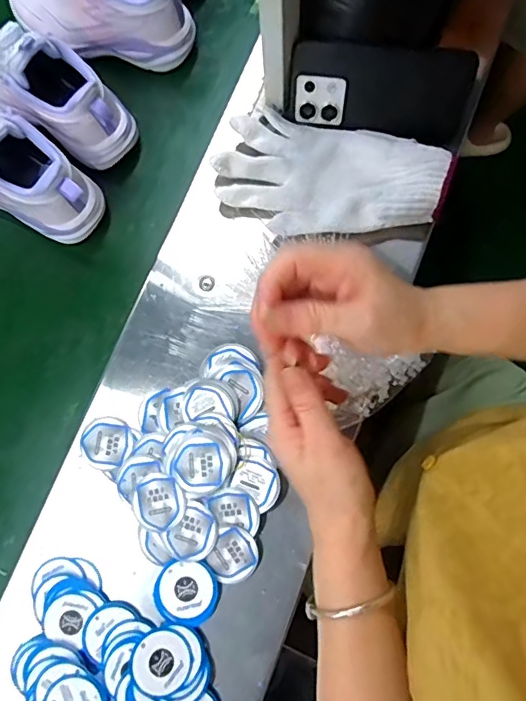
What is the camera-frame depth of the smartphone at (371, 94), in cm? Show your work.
Edge pixels: (290, 79), (472, 102)
Real span across the line of sight ≈ 17.1 cm
Apparent span = √((472 − 290)² + (102 − 79)²) = 183 px
Focal length ≈ 500 px
Depth = focal length × real span / apparent span = 500 × 17.1 / 183 = 46.7 cm
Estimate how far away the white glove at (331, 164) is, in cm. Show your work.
Edge pixels: (211, 160), (435, 211)
Real span across the line of sight ≈ 21.6 cm
Apparent span = √((435 − 211)² + (211 − 160)²) = 230 px
Depth = focal length × real span / apparent span = 500 × 21.6 / 230 = 47.0 cm
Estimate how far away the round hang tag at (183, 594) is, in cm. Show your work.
Edge pixels: (153, 594), (221, 594)
Real span across the line of sight ≈ 5.8 cm
Apparent span = 221 − 153 = 68 px
Depth = focal length × real span / apparent span = 500 × 5.8 / 68 = 42.6 cm
